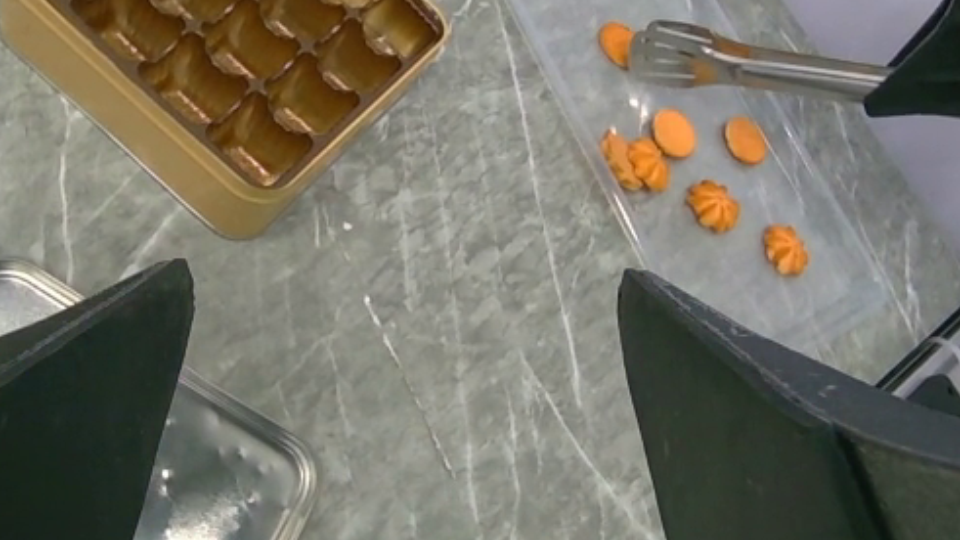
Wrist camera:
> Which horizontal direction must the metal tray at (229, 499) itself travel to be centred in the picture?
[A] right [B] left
A
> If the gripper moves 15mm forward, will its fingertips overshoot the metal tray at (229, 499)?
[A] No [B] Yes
A
